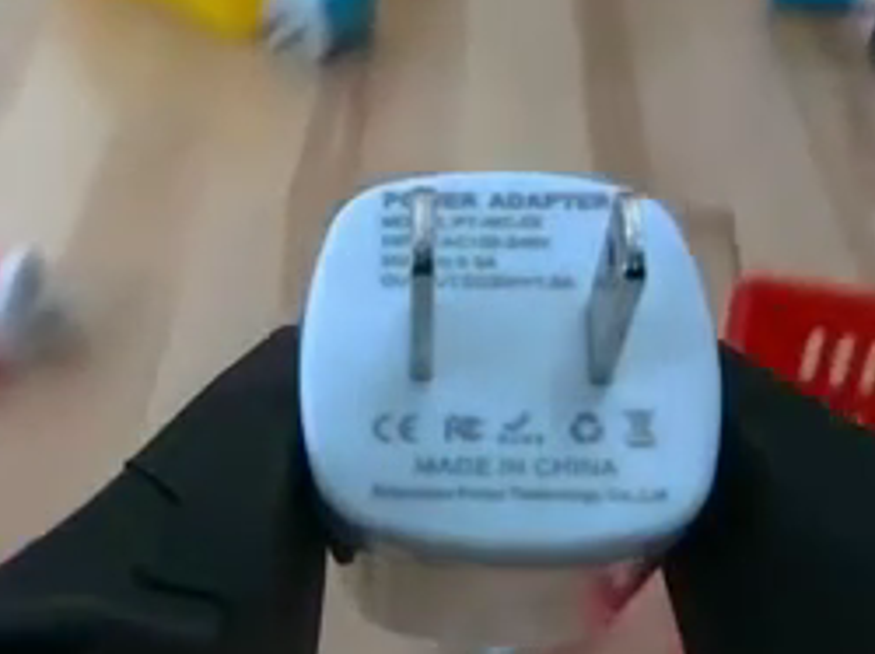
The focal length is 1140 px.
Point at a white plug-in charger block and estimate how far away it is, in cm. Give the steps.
Location: (512, 379)
Edge pixels: (302, 428), (719, 428)
Apparent span = 719 - 302 = 417 px
True span ≈ 3.0 cm
Depth = focal length · true span / apparent span = 1140 · 3.0 / 417 = 8.2 cm
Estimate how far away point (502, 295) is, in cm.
8.4
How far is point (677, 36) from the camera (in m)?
0.441
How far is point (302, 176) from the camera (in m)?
0.398
